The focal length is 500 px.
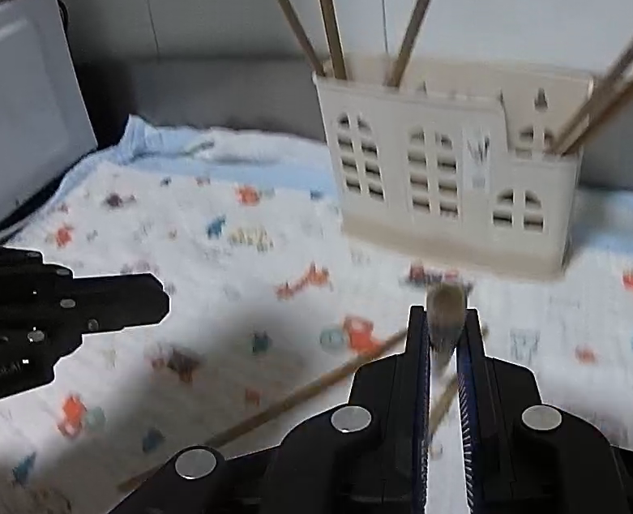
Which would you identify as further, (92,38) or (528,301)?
(92,38)

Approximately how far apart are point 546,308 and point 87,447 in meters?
0.339

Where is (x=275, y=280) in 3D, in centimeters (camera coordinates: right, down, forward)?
(-3.3, 1.9, 40.3)

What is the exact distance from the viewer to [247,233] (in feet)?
1.504

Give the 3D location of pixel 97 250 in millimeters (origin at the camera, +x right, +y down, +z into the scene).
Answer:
(-228, -1, 482)

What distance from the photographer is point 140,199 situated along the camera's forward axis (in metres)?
0.543

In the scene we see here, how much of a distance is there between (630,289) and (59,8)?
2.395 feet

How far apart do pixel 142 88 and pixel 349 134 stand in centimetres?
39.5

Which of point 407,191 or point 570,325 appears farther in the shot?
point 407,191

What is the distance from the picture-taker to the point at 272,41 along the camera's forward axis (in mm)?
510

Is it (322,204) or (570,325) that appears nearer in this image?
(570,325)

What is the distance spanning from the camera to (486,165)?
1.002 feet

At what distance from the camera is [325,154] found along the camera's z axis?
1.666ft

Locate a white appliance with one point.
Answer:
[1,125]

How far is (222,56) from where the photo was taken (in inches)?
21.24

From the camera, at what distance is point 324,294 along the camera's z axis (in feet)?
1.252

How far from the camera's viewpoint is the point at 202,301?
0.399m

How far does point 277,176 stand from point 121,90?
1.009 ft

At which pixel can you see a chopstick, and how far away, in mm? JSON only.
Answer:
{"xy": [444, 307], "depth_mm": 125}
